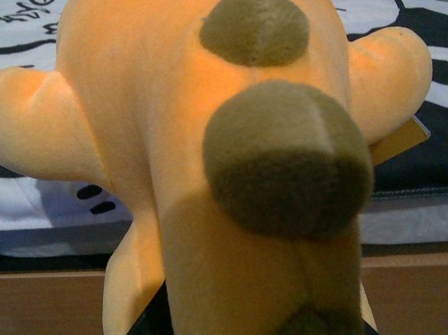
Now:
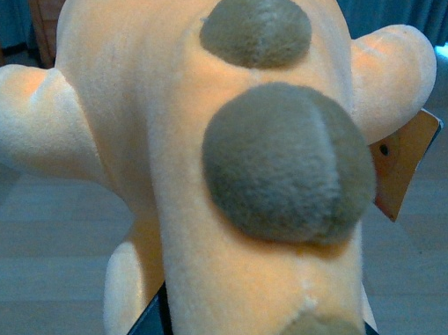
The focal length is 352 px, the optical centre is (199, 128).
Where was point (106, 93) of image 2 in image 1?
moved
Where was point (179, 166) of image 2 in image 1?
moved
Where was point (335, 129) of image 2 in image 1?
on the gripper
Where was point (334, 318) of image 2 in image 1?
on the gripper
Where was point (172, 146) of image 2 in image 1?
moved
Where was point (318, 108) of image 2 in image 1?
on the gripper
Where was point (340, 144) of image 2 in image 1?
on the gripper
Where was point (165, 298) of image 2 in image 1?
on the gripper
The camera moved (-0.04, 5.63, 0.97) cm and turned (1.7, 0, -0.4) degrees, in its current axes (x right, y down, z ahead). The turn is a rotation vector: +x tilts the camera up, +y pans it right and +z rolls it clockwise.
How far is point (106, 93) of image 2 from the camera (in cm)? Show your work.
Same point in image 1: it moved, so can't triangulate
Estimated depth ~ 10.2 cm
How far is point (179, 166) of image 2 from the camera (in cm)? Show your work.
Same point in image 1: it moved, so can't triangulate
Estimated depth ~ 6.1 cm
